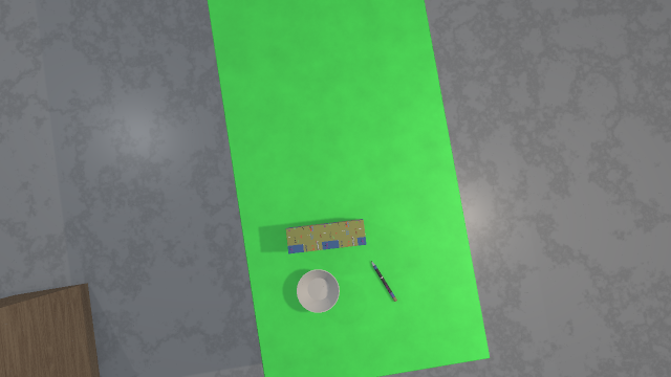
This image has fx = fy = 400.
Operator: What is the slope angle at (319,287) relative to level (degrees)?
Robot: 0 degrees
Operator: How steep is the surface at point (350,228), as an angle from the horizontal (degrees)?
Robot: 0 degrees
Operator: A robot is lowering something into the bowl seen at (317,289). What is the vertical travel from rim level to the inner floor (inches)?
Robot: 1.1 in
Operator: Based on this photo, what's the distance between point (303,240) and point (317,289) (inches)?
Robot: 5.8 in
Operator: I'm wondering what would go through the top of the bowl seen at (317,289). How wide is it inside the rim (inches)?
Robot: 4.1 in
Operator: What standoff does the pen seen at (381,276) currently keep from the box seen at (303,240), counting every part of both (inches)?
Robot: 2.0 in
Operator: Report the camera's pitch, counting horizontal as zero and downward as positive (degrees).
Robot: 87 degrees
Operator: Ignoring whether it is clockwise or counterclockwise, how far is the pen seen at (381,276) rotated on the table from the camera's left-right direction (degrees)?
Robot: 58 degrees
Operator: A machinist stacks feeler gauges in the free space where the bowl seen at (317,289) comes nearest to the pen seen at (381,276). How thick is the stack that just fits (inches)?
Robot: 4.0 in
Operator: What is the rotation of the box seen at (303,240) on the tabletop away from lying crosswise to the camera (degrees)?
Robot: 7 degrees
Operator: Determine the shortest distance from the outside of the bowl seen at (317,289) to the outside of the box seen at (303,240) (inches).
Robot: 2.0 in
